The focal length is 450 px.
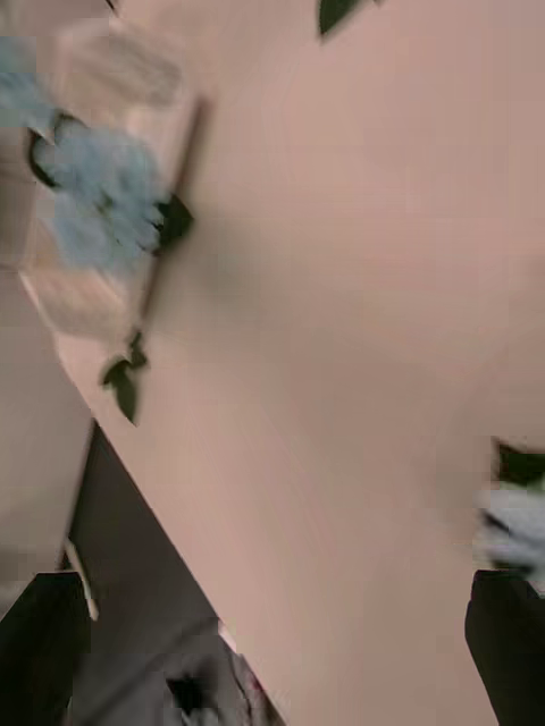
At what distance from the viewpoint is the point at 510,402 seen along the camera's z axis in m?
0.257

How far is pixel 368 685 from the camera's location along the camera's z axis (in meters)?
0.317

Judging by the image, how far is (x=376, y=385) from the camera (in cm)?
32.9

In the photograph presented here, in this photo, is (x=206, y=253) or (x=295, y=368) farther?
(x=206, y=253)

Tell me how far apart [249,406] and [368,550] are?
0.579 ft

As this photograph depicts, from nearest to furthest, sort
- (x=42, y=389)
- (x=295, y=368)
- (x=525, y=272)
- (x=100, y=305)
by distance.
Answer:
1. (x=525, y=272)
2. (x=295, y=368)
3. (x=100, y=305)
4. (x=42, y=389)

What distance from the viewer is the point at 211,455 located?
1.596 feet

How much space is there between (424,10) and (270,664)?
54.1 cm

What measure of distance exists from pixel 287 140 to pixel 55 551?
10.224 feet

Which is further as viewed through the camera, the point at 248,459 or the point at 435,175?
the point at 248,459

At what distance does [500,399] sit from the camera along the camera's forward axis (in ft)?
0.857

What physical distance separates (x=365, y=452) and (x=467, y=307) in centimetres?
12.6

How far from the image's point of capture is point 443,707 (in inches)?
10.85

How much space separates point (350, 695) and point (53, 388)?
2432 millimetres

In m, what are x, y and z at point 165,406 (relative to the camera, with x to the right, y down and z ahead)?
(-0.130, 0.054, 0.573)

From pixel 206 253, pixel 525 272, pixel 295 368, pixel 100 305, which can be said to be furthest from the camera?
pixel 100 305

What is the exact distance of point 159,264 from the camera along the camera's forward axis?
0.612 meters

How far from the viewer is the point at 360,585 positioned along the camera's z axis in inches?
12.93

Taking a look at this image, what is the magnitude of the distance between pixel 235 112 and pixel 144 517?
214.3 centimetres

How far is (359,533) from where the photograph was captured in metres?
0.332

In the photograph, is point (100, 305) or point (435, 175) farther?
point (100, 305)

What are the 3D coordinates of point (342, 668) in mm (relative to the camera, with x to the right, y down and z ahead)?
(57, 232, 336)

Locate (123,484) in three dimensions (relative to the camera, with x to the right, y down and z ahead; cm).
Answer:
(-79.8, 67.1, 247.8)
